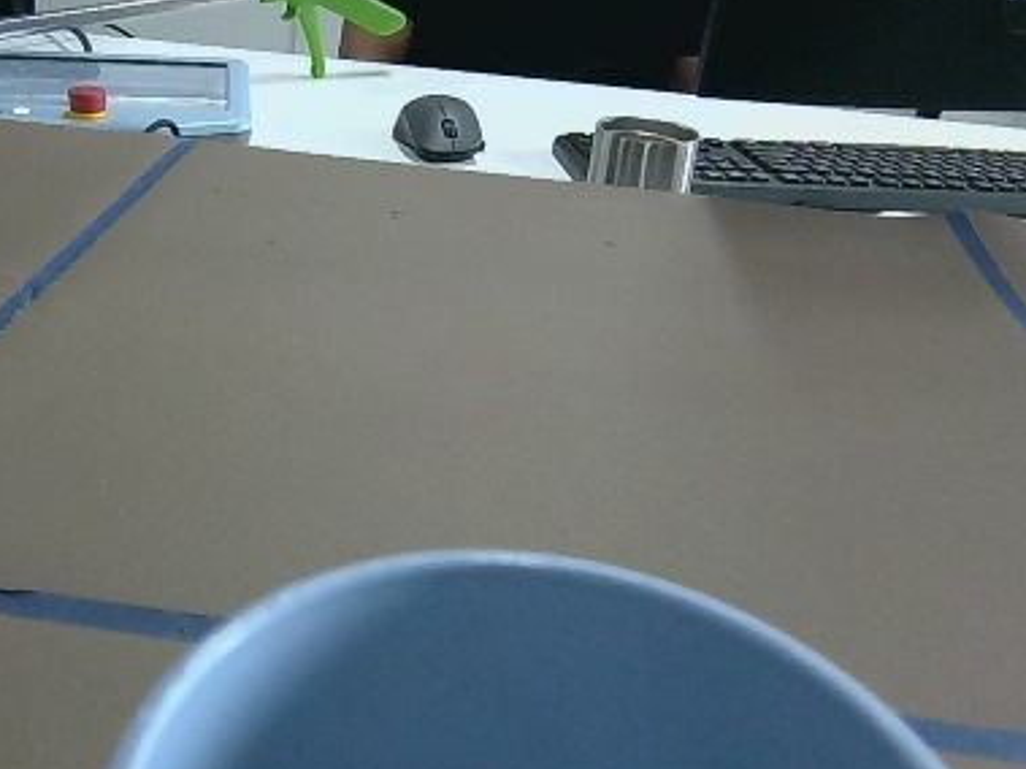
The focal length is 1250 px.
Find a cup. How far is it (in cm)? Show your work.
Location: (634, 152)
Endpoints: (590, 147), (693, 158)
Apparent size = sqrt((693 - 590)**2 + (158 - 147)**2) = 104 px
Real size ~ 5.7 cm
Depth = focal length * real size / apparent size = 1250 * 5.7 / 104 = 68.5 cm
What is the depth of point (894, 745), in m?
0.172
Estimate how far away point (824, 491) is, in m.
0.387
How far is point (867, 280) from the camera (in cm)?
56.0
